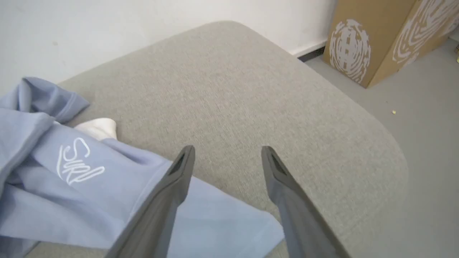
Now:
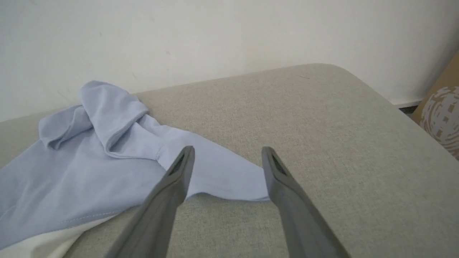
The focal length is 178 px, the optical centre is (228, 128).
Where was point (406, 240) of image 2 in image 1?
[257, 148]
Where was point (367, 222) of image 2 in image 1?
[227, 143]
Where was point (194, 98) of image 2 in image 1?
[84, 83]
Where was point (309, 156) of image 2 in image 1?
[185, 105]
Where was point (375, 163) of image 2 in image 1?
[241, 95]
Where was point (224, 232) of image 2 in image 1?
hidden
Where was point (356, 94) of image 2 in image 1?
[238, 41]
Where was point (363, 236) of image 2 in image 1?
[222, 155]
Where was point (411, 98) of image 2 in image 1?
[318, 39]
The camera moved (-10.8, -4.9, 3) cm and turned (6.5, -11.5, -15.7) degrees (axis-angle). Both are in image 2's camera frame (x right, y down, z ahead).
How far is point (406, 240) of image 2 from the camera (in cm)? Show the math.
Same point in image 1: (257, 148)
Lens distortion: too large to triangulate
Depth: about 15.8 cm
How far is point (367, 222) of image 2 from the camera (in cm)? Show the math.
Same point in image 1: (227, 143)
Lens distortion: small
Without the rotation = (227, 143) rotated by (-6.5, 11.5, 15.7) degrees = (256, 168)
Shift in x = 256 - 367 = -111 px
Pixels from centre = 256 - 228 = 28 px
Depth = (focal length * move right - pixels from centre * move ahead) / shift = (178 * (-10.8) - 28 * 3) / (-111) = (-1922.4 - 84) / (-111) = -2006.4 / (-111) = 18.1 cm
